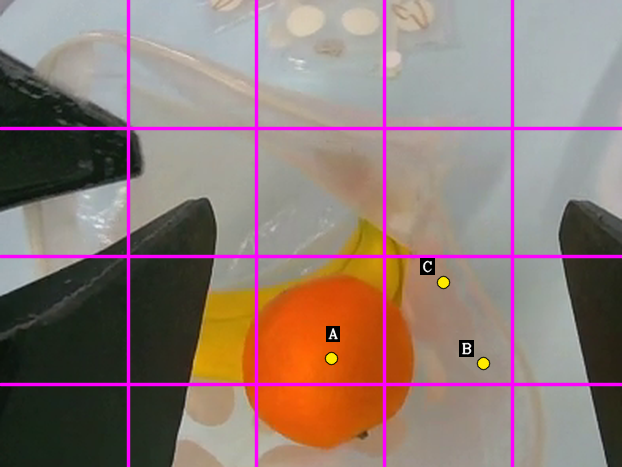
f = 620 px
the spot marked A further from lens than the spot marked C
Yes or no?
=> no
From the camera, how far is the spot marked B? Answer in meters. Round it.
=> Approximately 0.35 m.
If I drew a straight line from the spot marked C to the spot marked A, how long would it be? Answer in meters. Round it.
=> Roughly 0.15 m.
